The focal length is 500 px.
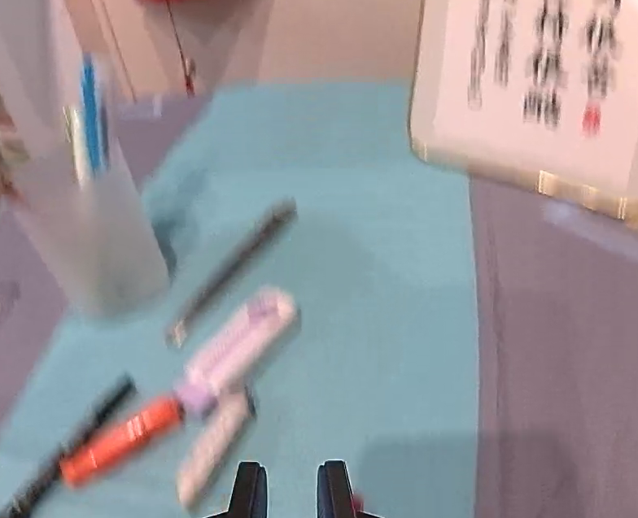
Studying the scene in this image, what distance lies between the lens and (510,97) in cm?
33.0

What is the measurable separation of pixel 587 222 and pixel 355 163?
0.176m

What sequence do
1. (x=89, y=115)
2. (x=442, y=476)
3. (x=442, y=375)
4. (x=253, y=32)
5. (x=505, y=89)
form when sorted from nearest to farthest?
(x=442, y=476)
(x=442, y=375)
(x=89, y=115)
(x=505, y=89)
(x=253, y=32)

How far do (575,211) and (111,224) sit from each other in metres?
0.293

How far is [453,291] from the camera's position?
272mm

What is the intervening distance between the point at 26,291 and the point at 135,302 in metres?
0.110

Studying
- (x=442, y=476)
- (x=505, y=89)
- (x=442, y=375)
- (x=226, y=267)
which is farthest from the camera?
(x=505, y=89)

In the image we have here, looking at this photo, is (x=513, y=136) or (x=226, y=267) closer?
(x=226, y=267)

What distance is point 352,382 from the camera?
23.6cm

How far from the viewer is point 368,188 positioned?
1.163ft

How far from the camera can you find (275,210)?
33.3 cm

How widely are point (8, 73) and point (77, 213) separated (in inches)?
28.47

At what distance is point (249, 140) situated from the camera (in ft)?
1.420

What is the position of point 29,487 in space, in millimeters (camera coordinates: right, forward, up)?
(-146, 202, -109)

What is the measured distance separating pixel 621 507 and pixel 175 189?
1.198ft

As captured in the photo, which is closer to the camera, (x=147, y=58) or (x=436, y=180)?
(x=436, y=180)

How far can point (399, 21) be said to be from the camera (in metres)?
0.623

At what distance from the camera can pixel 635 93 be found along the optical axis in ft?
0.925

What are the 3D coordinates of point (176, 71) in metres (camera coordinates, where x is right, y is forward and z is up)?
(-0.222, 0.751, 0.309)

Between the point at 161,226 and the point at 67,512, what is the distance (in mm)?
213

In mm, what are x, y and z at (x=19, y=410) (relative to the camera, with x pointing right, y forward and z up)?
(-172, 242, -81)

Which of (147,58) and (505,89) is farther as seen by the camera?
(147,58)

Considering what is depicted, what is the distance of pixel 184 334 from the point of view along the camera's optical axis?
0.889 ft
